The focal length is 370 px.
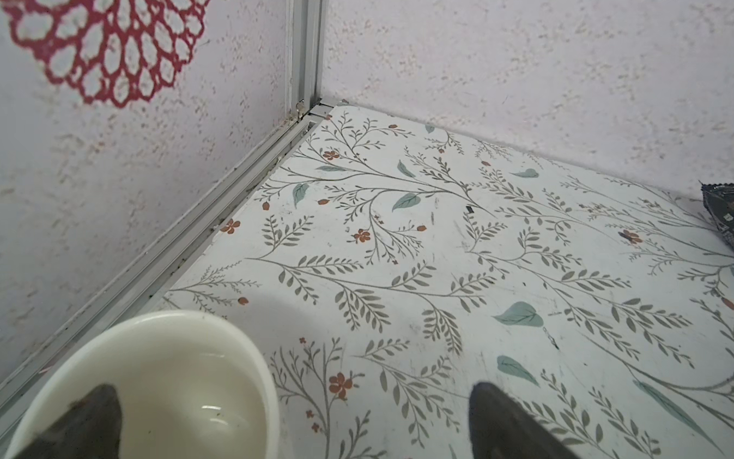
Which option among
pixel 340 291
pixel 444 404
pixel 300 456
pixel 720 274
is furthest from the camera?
pixel 720 274

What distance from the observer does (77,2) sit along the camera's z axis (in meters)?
0.183

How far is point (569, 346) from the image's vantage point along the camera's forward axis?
26.2cm

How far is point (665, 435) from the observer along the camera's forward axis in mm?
233

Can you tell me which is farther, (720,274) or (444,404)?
(720,274)

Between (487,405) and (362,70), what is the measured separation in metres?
0.442

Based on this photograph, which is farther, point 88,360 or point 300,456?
point 300,456

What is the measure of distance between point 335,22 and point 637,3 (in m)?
0.294

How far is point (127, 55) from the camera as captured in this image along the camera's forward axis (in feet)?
0.740

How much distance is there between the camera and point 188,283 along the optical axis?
25.0cm

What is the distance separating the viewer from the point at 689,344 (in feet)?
0.912

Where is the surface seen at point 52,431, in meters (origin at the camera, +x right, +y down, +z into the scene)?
(-0.068, 0.041, 0.072)

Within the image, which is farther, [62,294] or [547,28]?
[547,28]

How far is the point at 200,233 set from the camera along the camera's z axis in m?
0.293

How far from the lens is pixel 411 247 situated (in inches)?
11.95

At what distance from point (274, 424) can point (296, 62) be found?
417 millimetres

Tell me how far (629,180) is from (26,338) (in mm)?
530

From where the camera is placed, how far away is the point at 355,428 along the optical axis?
20.5 centimetres

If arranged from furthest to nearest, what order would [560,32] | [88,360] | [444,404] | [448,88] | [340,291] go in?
[448,88]
[560,32]
[340,291]
[444,404]
[88,360]

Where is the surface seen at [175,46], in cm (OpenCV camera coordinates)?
(-15.4, -13.8, 26.3)

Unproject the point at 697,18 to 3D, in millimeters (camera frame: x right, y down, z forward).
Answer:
(276, -170, 349)

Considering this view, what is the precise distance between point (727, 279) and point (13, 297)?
50.3 cm

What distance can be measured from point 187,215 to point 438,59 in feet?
1.065
